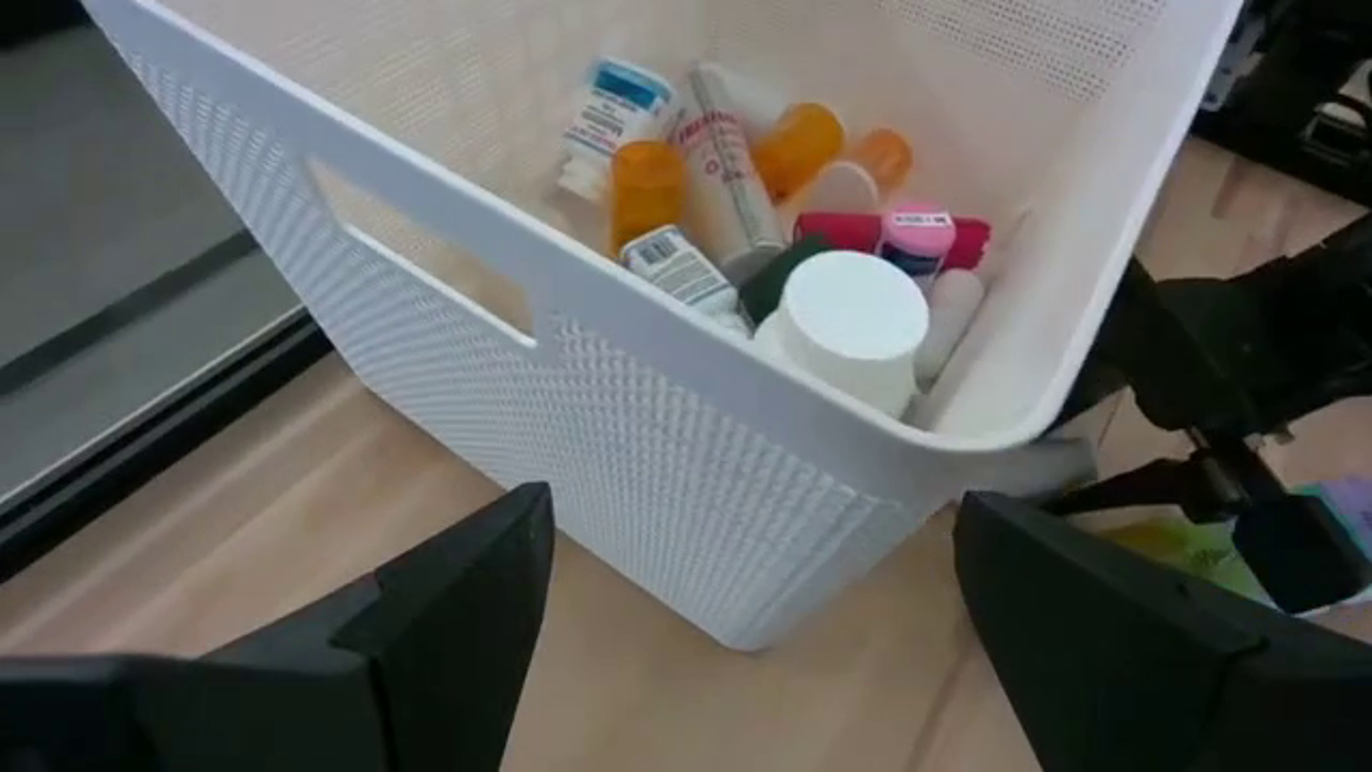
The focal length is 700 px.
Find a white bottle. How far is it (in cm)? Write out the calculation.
Position in the image: (627, 104)
Endpoints: (585, 199), (641, 69)
Apparent size = sqrt((641 - 585)^2 + (199 - 69)^2) = 142 px
True size: about 8.2 cm
Depth = focal length * true size / apparent size = 700 * 8.2 / 142 = 40.4 cm
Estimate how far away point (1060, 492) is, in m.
0.336
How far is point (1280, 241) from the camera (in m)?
0.488
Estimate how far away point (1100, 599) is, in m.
0.073
